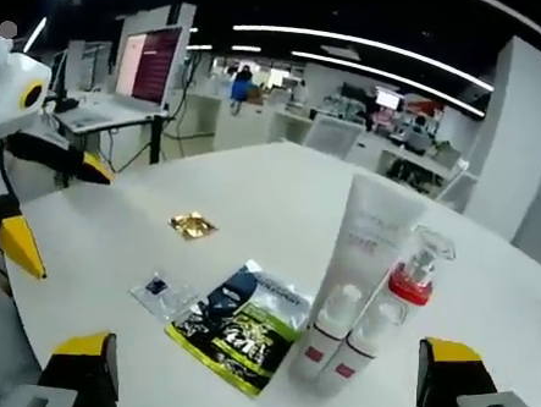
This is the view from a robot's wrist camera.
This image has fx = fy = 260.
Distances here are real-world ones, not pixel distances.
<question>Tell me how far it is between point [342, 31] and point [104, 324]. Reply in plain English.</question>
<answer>Roughly 521.9 centimetres.</answer>
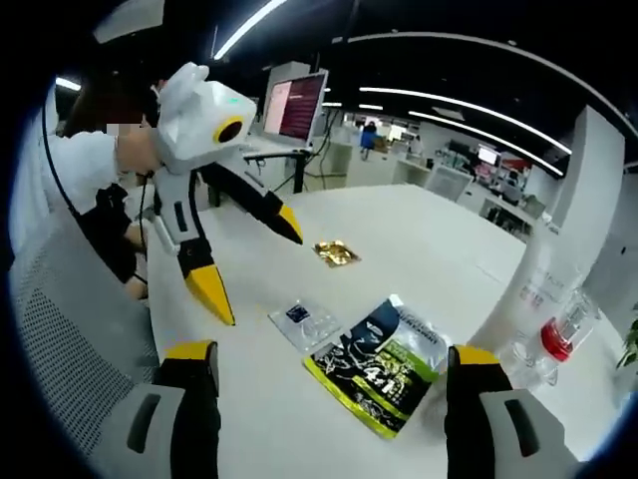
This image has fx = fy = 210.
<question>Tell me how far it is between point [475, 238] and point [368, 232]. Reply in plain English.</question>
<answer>Roughly 40.6 centimetres.</answer>
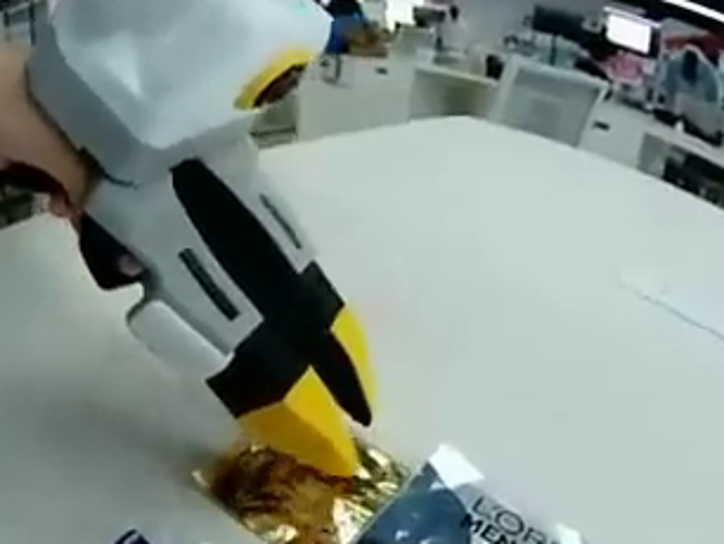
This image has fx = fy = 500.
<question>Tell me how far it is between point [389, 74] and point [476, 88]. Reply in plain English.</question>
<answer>Roughly 46.8 centimetres.</answer>
